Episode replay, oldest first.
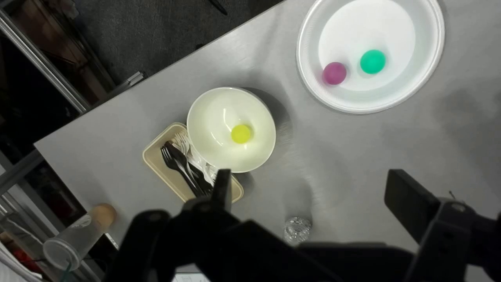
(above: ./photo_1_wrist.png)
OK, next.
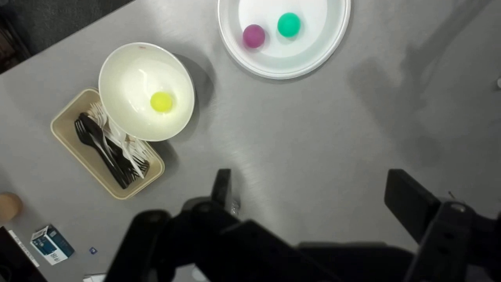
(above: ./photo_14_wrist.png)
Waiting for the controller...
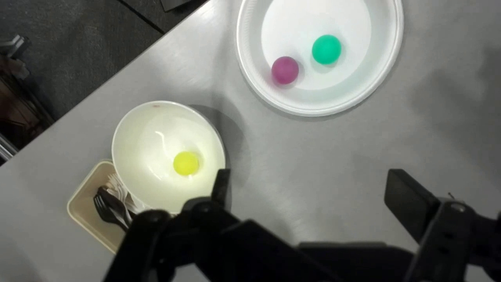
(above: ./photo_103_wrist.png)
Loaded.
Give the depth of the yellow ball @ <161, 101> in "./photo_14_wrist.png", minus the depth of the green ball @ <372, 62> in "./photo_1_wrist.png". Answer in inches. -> 3.0
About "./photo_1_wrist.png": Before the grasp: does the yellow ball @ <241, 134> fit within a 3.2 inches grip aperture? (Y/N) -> Y
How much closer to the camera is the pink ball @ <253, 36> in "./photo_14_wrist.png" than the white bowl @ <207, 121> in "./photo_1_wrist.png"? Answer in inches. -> 3.8
